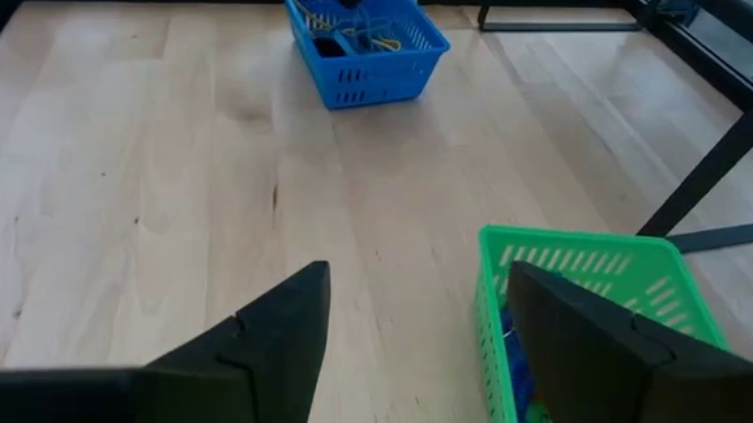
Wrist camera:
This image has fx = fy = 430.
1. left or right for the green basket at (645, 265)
right
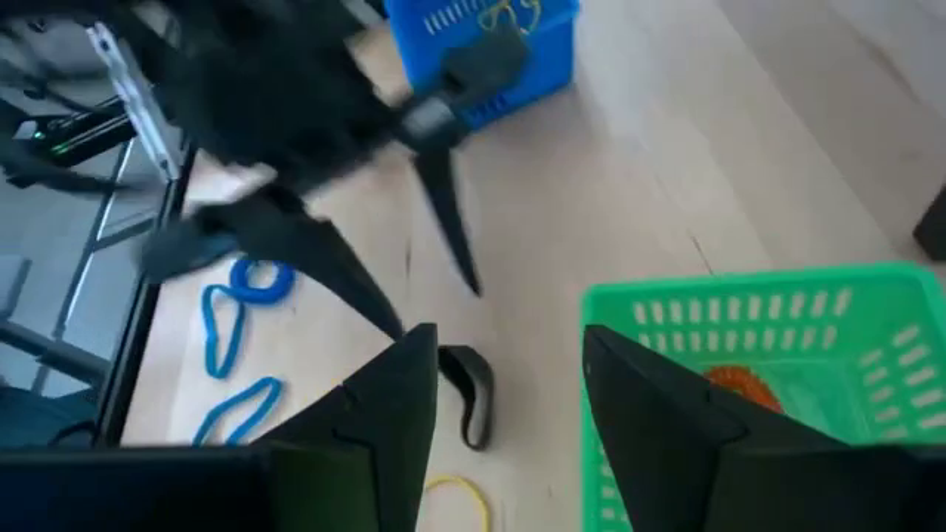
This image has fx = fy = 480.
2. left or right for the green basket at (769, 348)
right
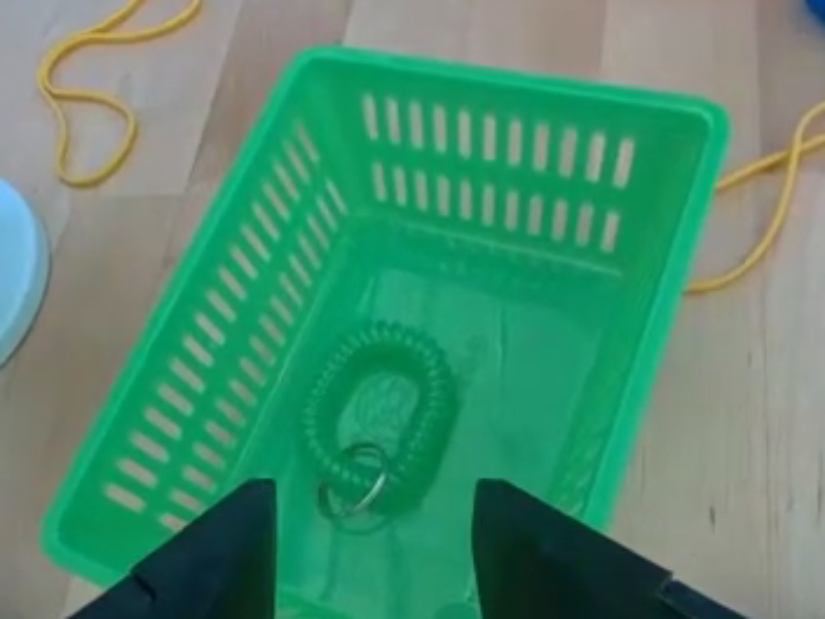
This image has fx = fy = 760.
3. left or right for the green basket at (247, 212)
left
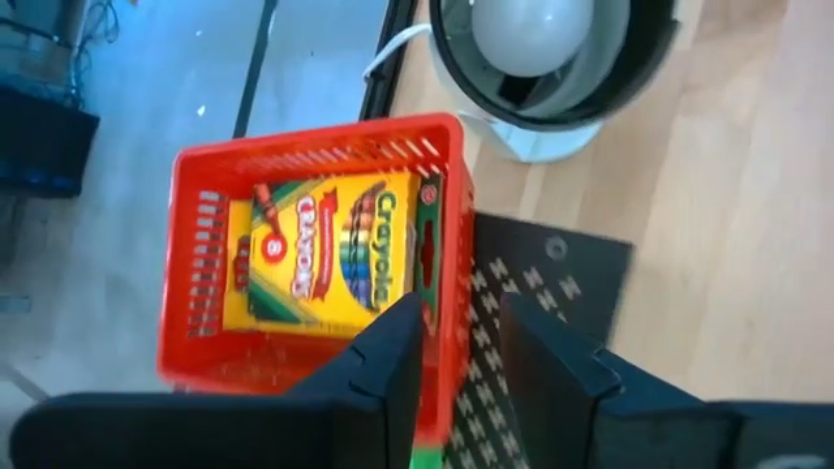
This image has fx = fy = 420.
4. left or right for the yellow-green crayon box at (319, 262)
left
